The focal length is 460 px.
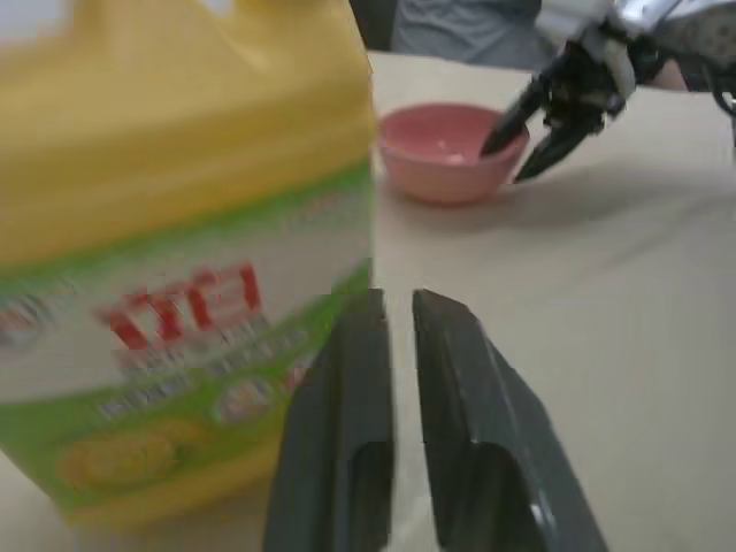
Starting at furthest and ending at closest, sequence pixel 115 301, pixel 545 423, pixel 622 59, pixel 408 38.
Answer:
pixel 408 38 > pixel 622 59 > pixel 115 301 > pixel 545 423

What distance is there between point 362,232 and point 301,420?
93 millimetres

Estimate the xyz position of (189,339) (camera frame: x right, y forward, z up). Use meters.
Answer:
(-0.053, 0.134, -0.018)

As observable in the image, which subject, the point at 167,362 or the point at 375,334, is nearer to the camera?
the point at 375,334

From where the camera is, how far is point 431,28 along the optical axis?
0.925 m

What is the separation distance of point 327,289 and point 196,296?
0.042 m

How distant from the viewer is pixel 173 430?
0.505ft

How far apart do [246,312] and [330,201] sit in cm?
4.2

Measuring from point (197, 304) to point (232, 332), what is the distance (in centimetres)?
1.7

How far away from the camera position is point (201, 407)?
0.503 feet

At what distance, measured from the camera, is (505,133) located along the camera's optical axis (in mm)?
378

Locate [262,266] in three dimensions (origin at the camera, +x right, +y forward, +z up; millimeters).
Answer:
(-30, 131, 3)

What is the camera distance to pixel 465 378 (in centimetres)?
6.5

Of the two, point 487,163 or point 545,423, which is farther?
point 487,163

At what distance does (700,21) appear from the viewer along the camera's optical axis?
0.310m

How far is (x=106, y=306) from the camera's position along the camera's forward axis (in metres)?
0.114

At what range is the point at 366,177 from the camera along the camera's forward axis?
5.45 inches

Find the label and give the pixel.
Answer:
[175,235]
